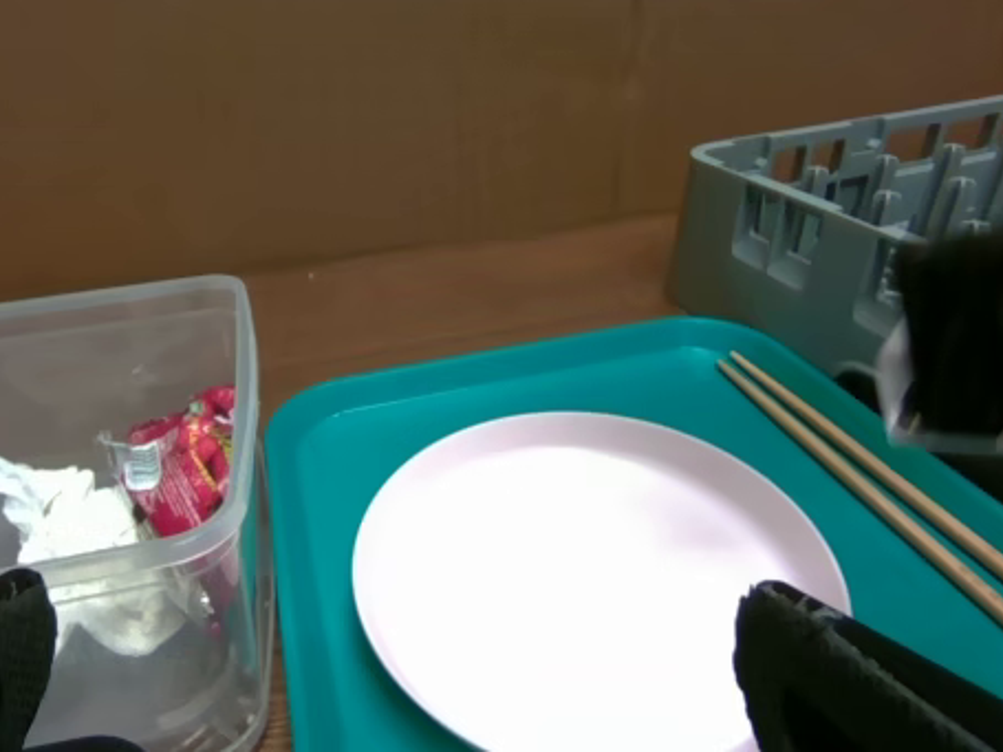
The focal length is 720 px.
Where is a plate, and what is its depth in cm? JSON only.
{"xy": [569, 534], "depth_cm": 31.2}
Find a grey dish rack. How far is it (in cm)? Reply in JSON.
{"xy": [810, 199], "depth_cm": 38.7}
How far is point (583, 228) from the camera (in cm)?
63.7
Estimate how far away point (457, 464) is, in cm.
34.3
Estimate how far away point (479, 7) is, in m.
0.54
